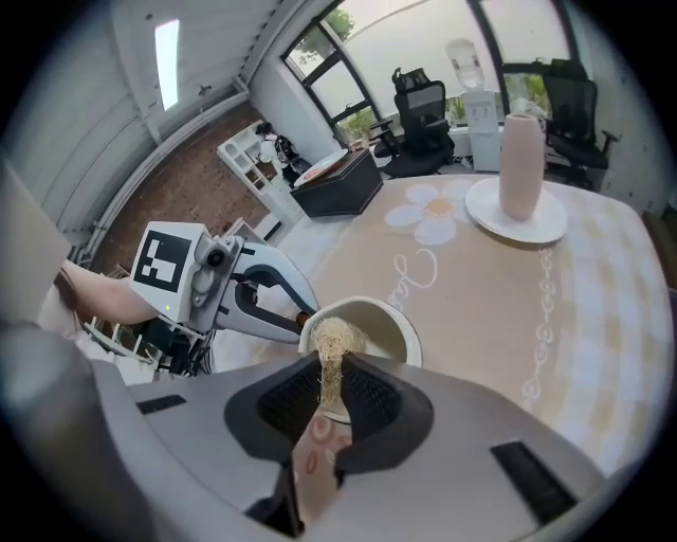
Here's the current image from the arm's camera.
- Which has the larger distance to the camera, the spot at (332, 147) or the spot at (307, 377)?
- The spot at (332, 147).
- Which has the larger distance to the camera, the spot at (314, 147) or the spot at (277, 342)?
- The spot at (314, 147).
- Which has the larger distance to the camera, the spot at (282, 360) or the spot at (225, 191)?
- The spot at (225, 191).
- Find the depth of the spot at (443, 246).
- 7.3 inches.
